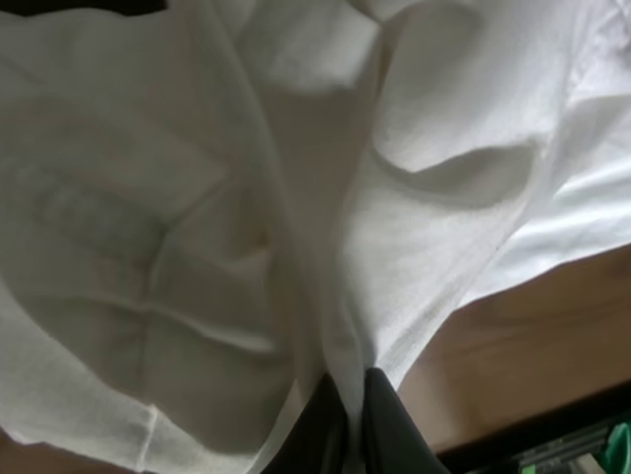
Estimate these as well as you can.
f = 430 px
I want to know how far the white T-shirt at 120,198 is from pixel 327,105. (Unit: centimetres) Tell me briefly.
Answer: approx 8.6cm
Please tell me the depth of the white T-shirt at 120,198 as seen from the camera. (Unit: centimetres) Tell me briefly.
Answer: The camera is 16.7cm from the white T-shirt at 120,198.
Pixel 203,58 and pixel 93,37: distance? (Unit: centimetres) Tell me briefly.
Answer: Close to 3.3cm.
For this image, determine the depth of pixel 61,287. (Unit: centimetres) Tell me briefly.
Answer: Close to 17.8cm.
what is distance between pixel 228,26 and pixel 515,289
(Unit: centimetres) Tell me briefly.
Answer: Looks like 20.7cm.
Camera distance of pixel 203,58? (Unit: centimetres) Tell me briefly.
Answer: Somewhere near 14.5cm.
